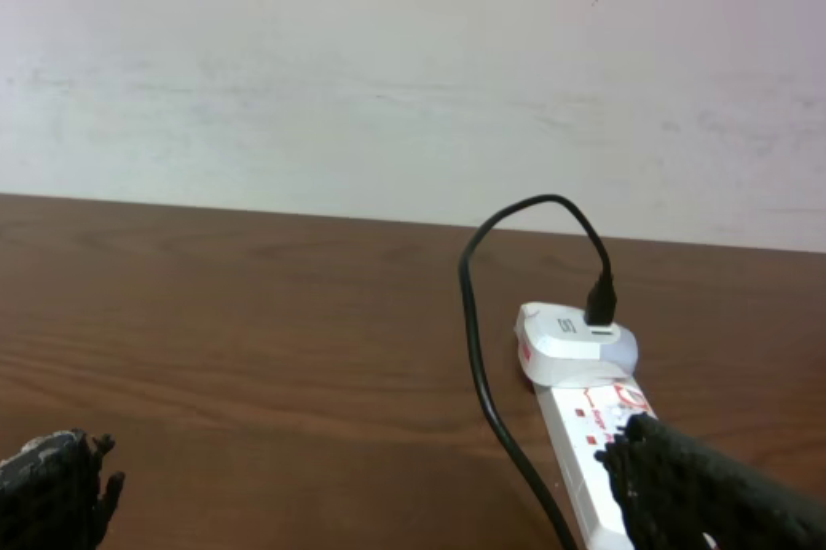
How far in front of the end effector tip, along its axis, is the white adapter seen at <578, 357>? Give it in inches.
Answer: 7.9 inches
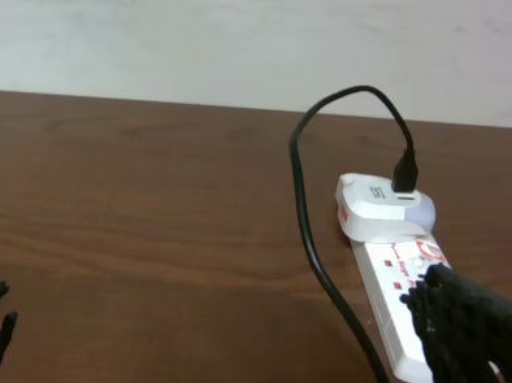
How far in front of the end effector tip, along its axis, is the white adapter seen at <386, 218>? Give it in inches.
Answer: 7.8 inches
